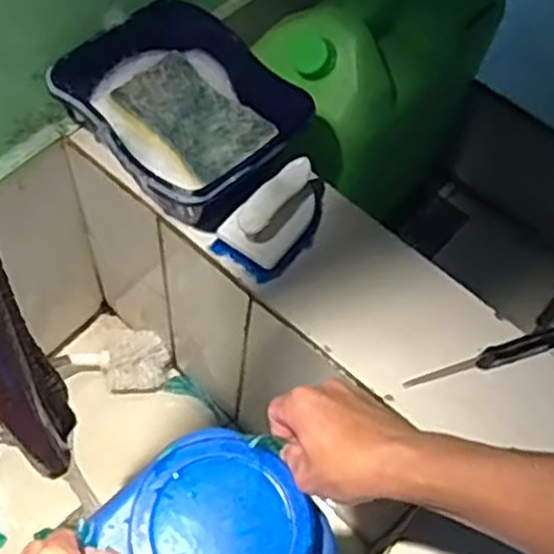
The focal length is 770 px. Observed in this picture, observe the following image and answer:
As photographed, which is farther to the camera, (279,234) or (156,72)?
(156,72)

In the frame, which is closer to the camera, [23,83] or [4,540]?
[23,83]

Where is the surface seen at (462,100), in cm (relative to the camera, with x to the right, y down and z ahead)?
(25.7, -24.7, 107.4)

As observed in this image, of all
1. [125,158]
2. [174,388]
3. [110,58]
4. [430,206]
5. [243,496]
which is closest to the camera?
[243,496]

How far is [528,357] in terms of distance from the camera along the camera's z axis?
651 mm

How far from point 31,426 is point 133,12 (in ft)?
1.318

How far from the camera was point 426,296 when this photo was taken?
68.7 cm

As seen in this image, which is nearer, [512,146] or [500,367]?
[500,367]

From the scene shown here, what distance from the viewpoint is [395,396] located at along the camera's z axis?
0.634 m

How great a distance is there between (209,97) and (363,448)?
1.295 ft

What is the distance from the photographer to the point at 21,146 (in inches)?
28.13

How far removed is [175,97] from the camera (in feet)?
2.380

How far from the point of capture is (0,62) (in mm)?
654

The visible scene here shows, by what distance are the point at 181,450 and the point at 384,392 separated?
18.5 centimetres

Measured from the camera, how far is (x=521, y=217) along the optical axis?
45.09 inches

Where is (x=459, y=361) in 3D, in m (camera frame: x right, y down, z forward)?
(0.152, 0.071, 0.648)

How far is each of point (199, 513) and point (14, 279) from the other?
55.6 cm

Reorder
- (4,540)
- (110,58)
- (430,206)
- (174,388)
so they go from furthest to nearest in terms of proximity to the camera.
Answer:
(430,206) → (174,388) → (4,540) → (110,58)

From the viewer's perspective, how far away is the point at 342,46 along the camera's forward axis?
749 millimetres

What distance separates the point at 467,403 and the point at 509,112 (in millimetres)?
539

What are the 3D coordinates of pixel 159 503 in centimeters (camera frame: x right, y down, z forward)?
(-7.9, 15.1, 51.6)

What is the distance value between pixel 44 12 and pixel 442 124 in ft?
2.150

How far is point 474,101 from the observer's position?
1.060 m
